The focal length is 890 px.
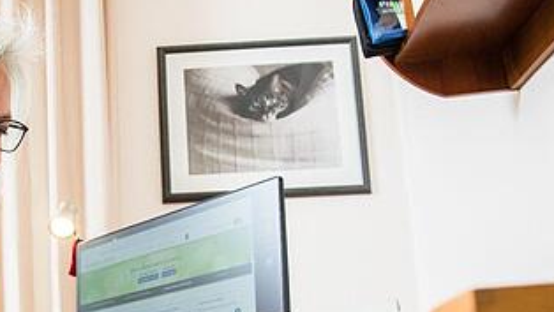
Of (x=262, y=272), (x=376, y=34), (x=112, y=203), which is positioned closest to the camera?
(x=262, y=272)

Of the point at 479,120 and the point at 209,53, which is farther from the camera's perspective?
the point at 209,53

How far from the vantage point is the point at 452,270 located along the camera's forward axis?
2.27m

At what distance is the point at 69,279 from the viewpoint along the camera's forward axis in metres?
2.32

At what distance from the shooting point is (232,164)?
2516mm

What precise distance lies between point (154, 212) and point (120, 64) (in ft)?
1.48

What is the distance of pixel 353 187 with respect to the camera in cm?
251

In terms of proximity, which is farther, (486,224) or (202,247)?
(486,224)

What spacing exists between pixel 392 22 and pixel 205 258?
2.51ft

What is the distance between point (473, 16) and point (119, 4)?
4.07 feet

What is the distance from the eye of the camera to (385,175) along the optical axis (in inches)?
100

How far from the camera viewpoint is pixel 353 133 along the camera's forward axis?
8.39 feet

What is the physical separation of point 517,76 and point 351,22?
0.90m

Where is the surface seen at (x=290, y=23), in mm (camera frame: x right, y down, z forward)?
(32, -381, 2639)

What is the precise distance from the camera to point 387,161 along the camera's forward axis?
2.56 meters

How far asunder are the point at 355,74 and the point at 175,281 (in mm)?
1375

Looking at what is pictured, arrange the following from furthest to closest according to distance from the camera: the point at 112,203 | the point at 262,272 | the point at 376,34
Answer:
1. the point at 112,203
2. the point at 376,34
3. the point at 262,272

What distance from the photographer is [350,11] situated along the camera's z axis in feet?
8.74

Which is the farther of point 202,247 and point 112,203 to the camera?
point 112,203

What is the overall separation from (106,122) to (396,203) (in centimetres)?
82

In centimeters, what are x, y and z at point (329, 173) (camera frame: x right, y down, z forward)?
(14, 5, 252)

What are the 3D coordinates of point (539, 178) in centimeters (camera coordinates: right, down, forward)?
(48, 5, 178)

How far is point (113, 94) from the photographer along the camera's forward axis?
2.53 m
